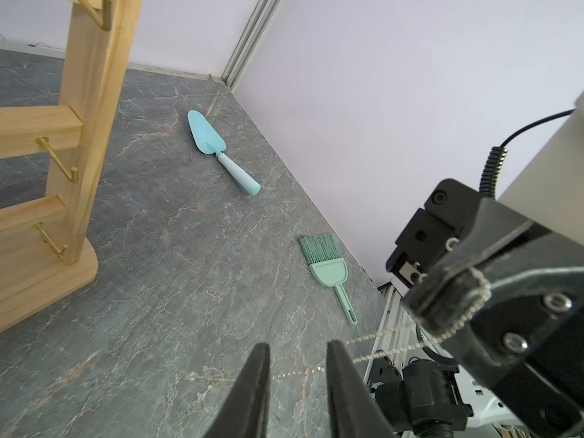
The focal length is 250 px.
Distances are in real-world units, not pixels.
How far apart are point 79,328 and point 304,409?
0.954 feet

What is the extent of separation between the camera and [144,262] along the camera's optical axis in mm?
315

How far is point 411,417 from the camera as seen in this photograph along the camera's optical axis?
337 mm

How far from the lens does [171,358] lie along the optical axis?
0.921 feet

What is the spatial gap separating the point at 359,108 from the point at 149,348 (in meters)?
0.594

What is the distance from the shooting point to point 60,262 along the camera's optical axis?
0.254m

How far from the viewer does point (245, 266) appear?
409 mm

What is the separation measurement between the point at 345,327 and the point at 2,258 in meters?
0.481

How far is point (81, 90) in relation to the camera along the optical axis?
15.0 cm

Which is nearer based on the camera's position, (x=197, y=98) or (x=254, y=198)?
(x=254, y=198)

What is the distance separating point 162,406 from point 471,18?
0.747 meters

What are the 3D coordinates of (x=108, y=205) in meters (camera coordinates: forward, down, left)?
(0.323, -0.017, 0.240)

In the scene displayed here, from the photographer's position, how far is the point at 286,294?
43.6 centimetres

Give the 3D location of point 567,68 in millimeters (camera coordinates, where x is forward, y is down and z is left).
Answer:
(424, -248, -484)

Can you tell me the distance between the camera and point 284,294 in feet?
1.416

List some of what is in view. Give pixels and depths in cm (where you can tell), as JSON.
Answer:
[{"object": "hair-thin bead chain", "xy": [377, 334]}, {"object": "trowel", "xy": [206, 135], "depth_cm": 49.6}, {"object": "brush", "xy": [322, 261], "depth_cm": 53.3}]

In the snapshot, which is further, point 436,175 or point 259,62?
point 259,62

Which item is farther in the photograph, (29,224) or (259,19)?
(259,19)
